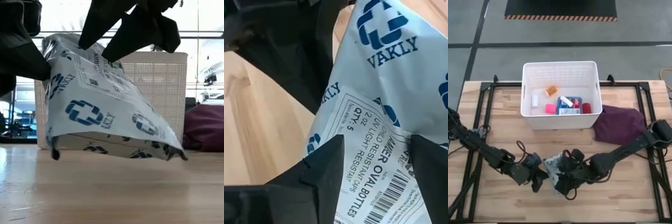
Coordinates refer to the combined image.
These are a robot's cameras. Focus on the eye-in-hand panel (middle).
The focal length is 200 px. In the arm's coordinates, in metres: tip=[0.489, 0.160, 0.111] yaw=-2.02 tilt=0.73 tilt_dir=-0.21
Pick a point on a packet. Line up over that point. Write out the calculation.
Packet: pixel (376, 155)
Spot straight below the gripper: (383, 148)
Offset right in the image ≈ -0.004 m
Offset up in the image ≈ -0.003 m
Image right, in the arm's axes = (cos(yaw), sin(yaw)) = (cos(-2.02), sin(-2.02)) = (-0.434, -0.901)
Image up, in the arm's axes = (-sin(yaw), cos(yaw)) = (0.901, -0.434)
Move = offset right × image right + offset up × image up = -0.004 × (-0.434, -0.901) + (-0.003) × (0.901, -0.434) = (-0.001, 0.005) m
Target = tip + move = (0.489, 0.160) + (-0.001, 0.005) = (0.488, 0.165) m
Distance to move = √((-0.001)² + 0.005²) = 0.005 m
Lined up before moving (within 0.02 m)? 0.005 < 0.02, so yes
